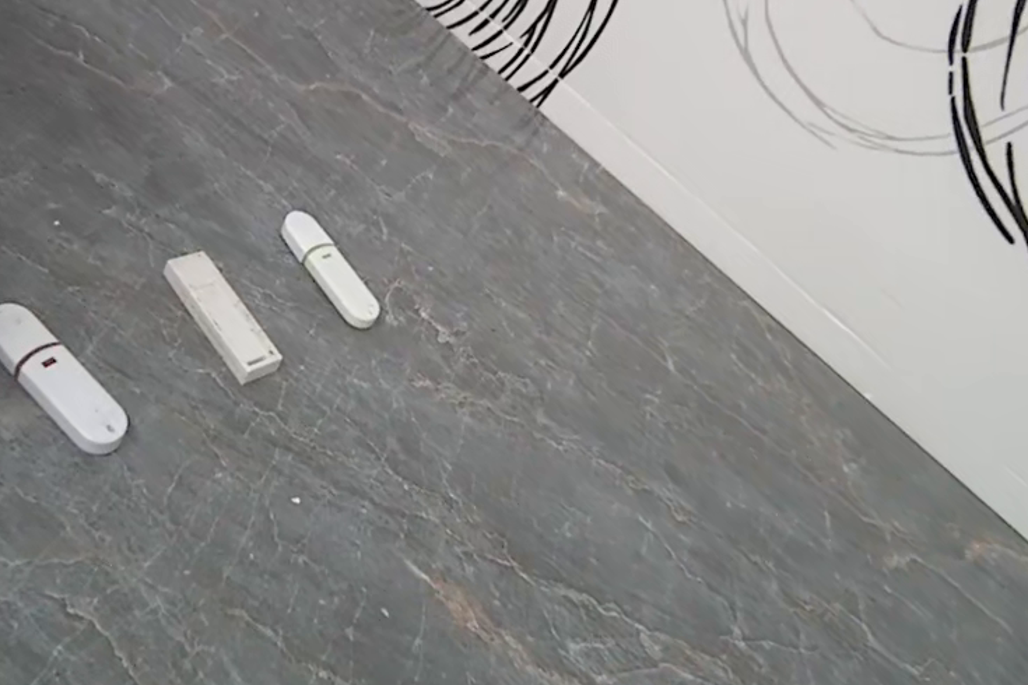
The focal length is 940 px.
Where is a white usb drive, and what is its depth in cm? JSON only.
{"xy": [304, 235], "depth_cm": 40.9}
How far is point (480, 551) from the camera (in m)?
0.350
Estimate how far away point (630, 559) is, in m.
0.380
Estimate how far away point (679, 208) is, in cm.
61.7
